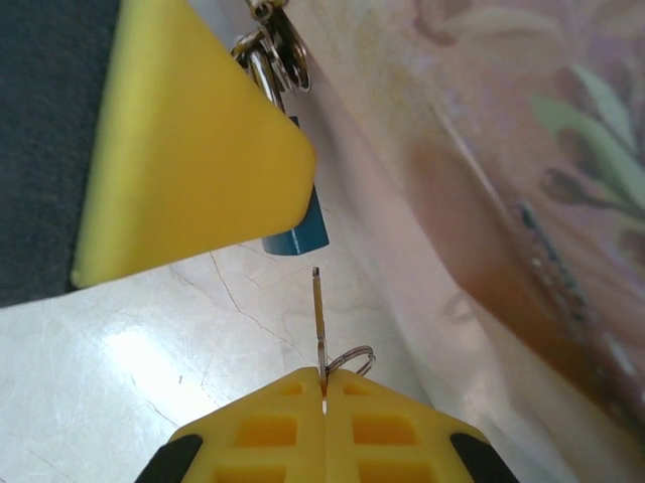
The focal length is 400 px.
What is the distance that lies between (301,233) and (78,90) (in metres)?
0.041

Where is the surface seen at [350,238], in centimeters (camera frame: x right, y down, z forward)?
(1.2, -0.1, 15.0)

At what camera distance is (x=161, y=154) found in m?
0.045

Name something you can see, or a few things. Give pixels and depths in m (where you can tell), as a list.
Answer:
- padlock (298,236): 0.072 m
- key (319,322)

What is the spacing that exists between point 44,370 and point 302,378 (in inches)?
5.25

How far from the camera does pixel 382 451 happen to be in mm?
59

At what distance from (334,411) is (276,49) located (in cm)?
6.9

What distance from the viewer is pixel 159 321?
0.510 ft

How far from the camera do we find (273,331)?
0.487 feet

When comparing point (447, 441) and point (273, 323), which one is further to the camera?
point (273, 323)

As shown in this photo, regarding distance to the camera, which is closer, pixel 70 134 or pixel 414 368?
pixel 70 134

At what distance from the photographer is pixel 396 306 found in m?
0.143

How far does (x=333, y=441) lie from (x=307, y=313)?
0.087 meters

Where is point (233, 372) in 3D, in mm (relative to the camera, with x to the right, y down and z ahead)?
(-32, 49, 148)

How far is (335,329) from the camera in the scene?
14.5 centimetres

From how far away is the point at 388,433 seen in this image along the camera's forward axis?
0.233 feet

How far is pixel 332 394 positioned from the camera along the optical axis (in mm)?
77
